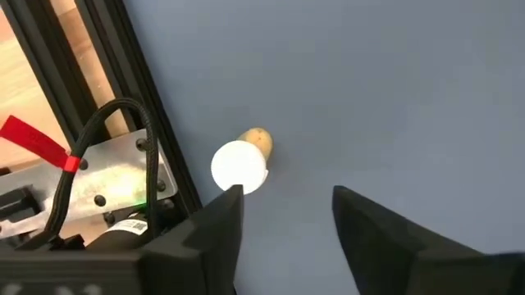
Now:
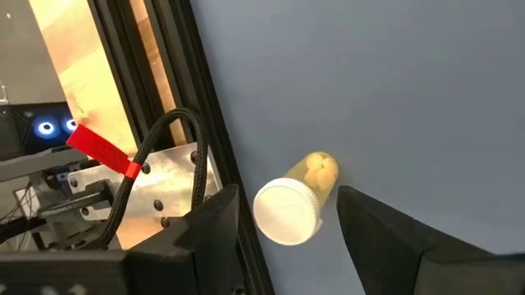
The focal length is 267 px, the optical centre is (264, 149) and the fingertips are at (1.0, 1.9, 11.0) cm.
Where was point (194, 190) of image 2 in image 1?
[148, 176]
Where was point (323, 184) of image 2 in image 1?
[263, 149]
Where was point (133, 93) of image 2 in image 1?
[60, 87]
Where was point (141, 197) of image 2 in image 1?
[80, 195]
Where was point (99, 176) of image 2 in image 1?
[18, 183]
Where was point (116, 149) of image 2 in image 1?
[54, 142]
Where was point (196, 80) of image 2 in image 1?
[135, 71]
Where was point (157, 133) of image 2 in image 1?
[96, 124]
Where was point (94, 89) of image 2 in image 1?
[5, 86]
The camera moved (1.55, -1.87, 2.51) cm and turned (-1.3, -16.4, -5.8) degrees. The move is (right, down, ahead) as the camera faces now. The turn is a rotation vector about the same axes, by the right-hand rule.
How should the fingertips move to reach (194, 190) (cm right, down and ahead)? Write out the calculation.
In image 1: (148, 176)
Lens distortion: small
Without the rotation = (148, 176) rotated by (1.3, 16.4, 5.8) degrees = (229, 161)
Parallax in x = 229 - 194 = 35 px
Pixels from centre = 229 - 264 = -35 px
Depth = (focal length * move right - pixels from centre * move ahead) / parallax = (267 * 1.55 - (-35) * 2.51) / 35 = (413.85 - (-87.85)) / 35 = 501.7 / 35 = 14.3 cm
Right of the camera = (x - centre x) * depth / focal length = (194 - 264) * 14.3 / 267 = -3.7 cm
Down from the camera = (y - centre y) * depth / focal length = (190 - 149) * 14.3 / 267 = 2.2 cm
Offset = (right, down, depth) - fingertips = (-3.7, 2.2, 14.3) - (1.0, 1.9, 11.0) = (-4.7, 0.3, 3.3) cm
Between the fingers? no
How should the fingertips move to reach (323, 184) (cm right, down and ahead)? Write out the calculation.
In image 1: (263, 149)
Lens distortion: small
Without the rotation = (263, 149) rotated by (1.3, 16.4, 5.8) degrees = (342, 147)
Parallax in y = 147 - 184 = -37 px
Pixels from centre = 147 - 149 = -2 px
Depth = (focal length * move down - pixels from centre * move ahead) / parallax = (267 * (-1.87) - (-2) * 2.51) / (-37) = (-499.29 - (-5.02)) / (-37) = -494.27 / (-37) = 13.4 cm
Right of the camera = (x - centre x) * depth / focal length = (323 - 264) * 13.4 / 267 = 3.0 cm
Down from the camera = (y - centre y) * depth / focal length = (184 - 149) * 13.4 / 267 = 1.8 cm
Offset = (right, down, depth) - fingertips = (3.0, 1.8, 13.4) - (1.0, 1.9, 11.0) = (2.0, -0.1, 2.4) cm
Between the fingers? no
